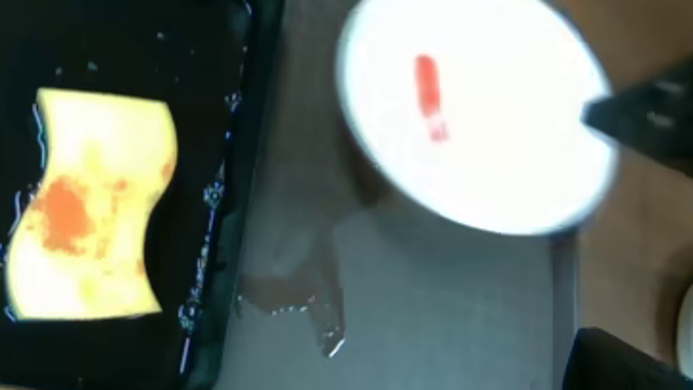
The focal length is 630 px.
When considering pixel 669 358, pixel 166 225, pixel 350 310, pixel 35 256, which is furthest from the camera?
pixel 669 358

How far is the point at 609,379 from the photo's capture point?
9.2 centimetres

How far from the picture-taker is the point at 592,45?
0.622m

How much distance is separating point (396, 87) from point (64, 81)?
0.198m

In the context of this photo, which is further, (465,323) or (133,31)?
(465,323)

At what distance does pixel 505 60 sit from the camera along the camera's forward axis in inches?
16.83

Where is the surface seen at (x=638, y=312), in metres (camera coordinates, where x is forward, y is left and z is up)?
(0.569, -0.241, -0.096)

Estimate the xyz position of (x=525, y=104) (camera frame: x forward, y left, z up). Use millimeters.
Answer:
(425, -115, 60)

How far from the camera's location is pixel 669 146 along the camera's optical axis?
14.31 inches

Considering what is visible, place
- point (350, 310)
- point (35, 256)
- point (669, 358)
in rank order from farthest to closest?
point (669, 358) > point (350, 310) > point (35, 256)

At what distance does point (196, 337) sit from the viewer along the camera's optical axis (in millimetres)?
340

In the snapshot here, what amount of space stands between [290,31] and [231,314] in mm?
195

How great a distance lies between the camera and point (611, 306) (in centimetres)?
55.2

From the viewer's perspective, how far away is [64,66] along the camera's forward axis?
1.070ft

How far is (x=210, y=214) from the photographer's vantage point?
360 millimetres

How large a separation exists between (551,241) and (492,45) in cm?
18.1

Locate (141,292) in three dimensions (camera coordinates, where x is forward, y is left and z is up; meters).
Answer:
(0.303, 0.102, -0.049)

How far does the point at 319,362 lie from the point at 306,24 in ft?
0.742

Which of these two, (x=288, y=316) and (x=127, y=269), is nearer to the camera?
(x=127, y=269)

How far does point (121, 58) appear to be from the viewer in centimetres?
34.6

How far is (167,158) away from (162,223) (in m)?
0.042

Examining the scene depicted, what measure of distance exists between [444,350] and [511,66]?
196 mm
